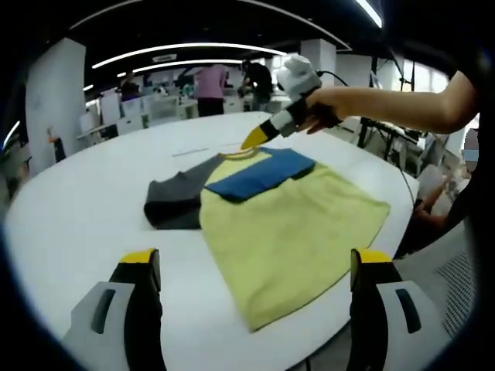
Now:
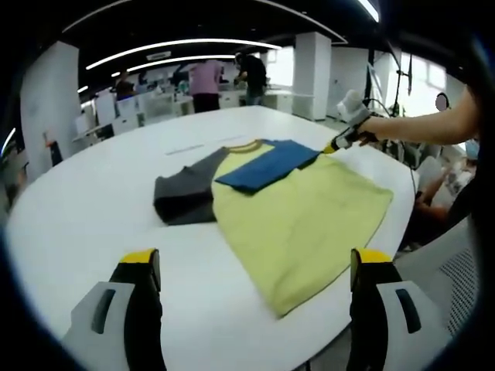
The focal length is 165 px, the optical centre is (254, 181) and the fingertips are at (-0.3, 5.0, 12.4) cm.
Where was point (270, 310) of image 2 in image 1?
[245, 323]
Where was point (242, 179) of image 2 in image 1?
[232, 187]
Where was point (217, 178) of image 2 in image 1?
[208, 185]
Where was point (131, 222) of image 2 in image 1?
[123, 224]
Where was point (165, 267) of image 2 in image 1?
[161, 269]
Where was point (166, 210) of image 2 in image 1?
[156, 214]
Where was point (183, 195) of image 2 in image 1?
[173, 200]
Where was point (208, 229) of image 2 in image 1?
[194, 236]
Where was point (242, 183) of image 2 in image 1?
[231, 192]
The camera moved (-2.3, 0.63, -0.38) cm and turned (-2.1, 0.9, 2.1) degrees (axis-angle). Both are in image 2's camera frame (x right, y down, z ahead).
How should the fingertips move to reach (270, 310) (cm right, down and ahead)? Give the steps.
In image 1: (245, 323)
Lens distortion: too large to triangulate
Estimated depth ≈ 14.2 cm
Right of the camera ≈ 1.8 cm
Down from the camera ≈ 14.4 cm
Offset = (right, down, depth) − fingertips = (1.8, 14.4, 14.2) − (-0.3, 5.0, 12.4) = (2.1, 9.4, 1.8) cm
Between the fingers? no
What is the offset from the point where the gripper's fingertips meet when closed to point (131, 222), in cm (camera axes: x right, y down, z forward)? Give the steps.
In image 1: (123, 224)
Lens distortion: too large to triangulate
Estimated depth ≈ 23.5 cm
Right of the camera ≈ -22.7 cm
Down from the camera ≈ 7.5 cm
Offset = (right, down, depth) − fingertips = (-22.7, 7.5, 23.5) − (-0.3, 5.0, 12.4) = (-22.4, 2.5, 11.1) cm
Between the fingers? no
